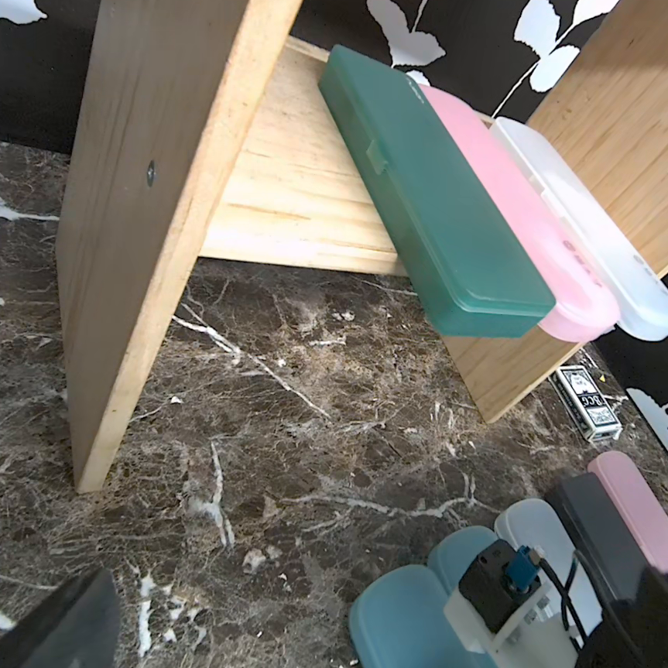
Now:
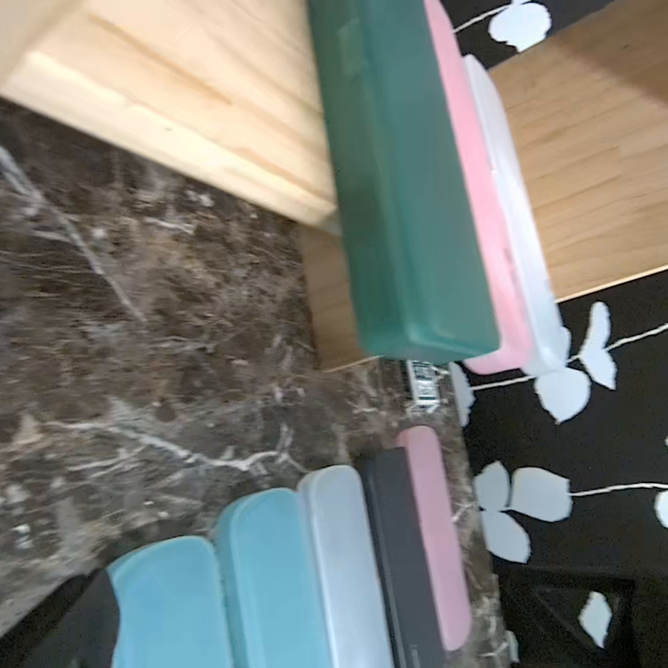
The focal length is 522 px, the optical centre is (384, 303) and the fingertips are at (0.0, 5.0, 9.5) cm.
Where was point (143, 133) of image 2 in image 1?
[267, 250]
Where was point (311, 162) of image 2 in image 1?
[371, 233]
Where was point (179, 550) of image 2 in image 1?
[400, 581]
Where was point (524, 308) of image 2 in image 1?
[602, 279]
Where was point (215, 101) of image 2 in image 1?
[301, 220]
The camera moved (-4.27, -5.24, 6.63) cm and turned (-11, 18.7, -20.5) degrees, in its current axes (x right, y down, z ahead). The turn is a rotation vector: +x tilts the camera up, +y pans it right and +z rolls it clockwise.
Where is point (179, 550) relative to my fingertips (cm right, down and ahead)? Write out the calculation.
Match in image 1: (400, 581)
Lens distortion: small
Corrected for the turn = (400, 581) rotated by (11, -18.7, 20.5) degrees = (151, 437)
Parallax in y = 437 − 550 = -113 px
Pixels from centre = 437 − 303 = 134 px
Depth = (focal length × move down − pixels from centre × move ahead) / parallax = (522 × (-5.24) − 134 × 6.63) / (-113) = (-2735.28 − 888.42) / (-113) = -3623.7 / (-113) = 32.1 cm
Right of the camera ≈ -12.6 cm
Down from the camera ≈ 14.3 cm
From the fingertips = (right, down, depth) − fingertips = (-12.6, 14.3, 32.1) − (0.0, 5.0, 9.5) = (-12.6, 9.3, 22.6) cm
Would closing now pinch that exact spot? no
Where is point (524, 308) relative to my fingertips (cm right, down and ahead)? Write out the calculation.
Match in image 1: (602, 279)
Lens distortion: small
Corrected for the turn = (602, 279) rotated by (11, -18.7, 20.5) degrees = (437, 228)
Parallax in x = 437 − 524 = -87 px
Pixels from centre = 437 − 384 = 53 px
Depth = (focal length × move right − pixels from centre × move ahead) / parallax = (522 × (-4.27) − 53 × 6.63) / (-87) = (-2228.94 − 351.39) / (-87) = -2580.33 / (-87) = 29.7 cm
Right of the camera = (x − centre x) × depth / focal length = (524 − 384) × 29.7 / 522 = 8.0 cm
Down from the camera = (y − centre y) × depth / focal length = (308 − 303) × 29.7 / 522 = 0.3 cm
From the fingertips = (right, down, depth) − fingertips = (8.0, 0.3, 29.7) − (0.0, 5.0, 9.5) = (8.0, -4.7, 20.2) cm
Would closing now pinch that exact spot? no
